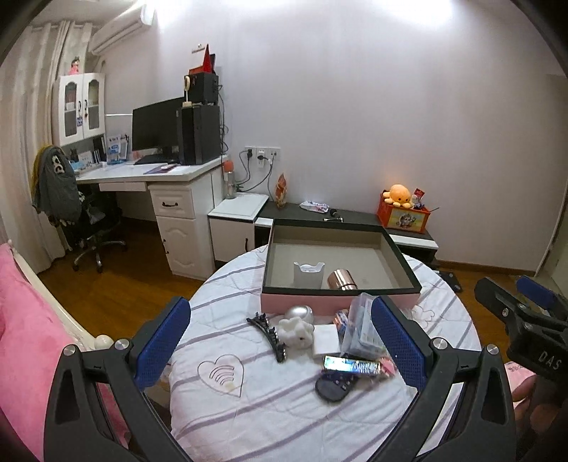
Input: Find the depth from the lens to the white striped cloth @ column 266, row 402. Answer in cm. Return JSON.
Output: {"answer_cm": 21.3}
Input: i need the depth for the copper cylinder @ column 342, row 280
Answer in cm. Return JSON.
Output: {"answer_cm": 36.1}
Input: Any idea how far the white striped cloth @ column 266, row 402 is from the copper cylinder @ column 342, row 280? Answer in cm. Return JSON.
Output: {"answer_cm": 23.3}
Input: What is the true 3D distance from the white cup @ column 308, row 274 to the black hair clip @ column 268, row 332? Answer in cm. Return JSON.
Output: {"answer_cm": 11.7}
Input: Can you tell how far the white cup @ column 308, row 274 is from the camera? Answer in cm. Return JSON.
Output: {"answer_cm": 36.0}
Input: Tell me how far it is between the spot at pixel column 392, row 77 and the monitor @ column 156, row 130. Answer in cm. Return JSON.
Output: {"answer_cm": 168.9}
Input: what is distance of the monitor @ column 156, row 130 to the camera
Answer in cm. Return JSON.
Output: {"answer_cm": 130.1}
